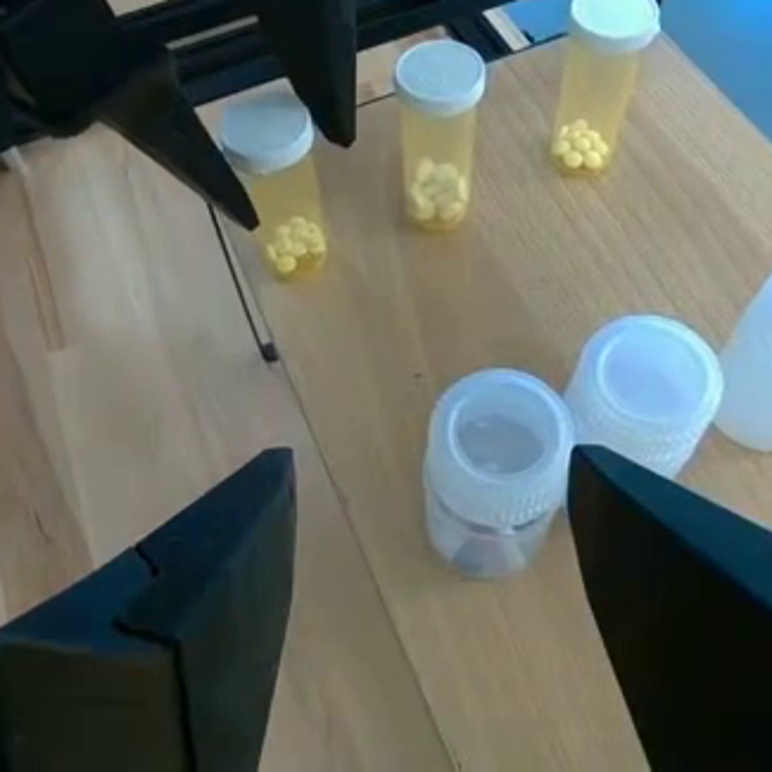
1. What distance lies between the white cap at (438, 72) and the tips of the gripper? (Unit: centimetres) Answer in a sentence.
From the fingertips, the distance to the white cap at (438, 72) comes to 15.4cm.
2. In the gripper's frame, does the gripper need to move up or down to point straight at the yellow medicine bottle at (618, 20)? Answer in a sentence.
To aim directly at the yellow medicine bottle at (618, 20), the end effector must shift, in its own frame, up.
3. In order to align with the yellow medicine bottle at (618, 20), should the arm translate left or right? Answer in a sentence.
Compared with the jaws, the yellow medicine bottle at (618, 20) is off to the right.
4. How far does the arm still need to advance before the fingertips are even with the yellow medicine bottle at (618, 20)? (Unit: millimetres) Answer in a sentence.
Depth-wise, along the approach, the yellow medicine bottle at (618, 20) lies in front of the fingers by 157mm.
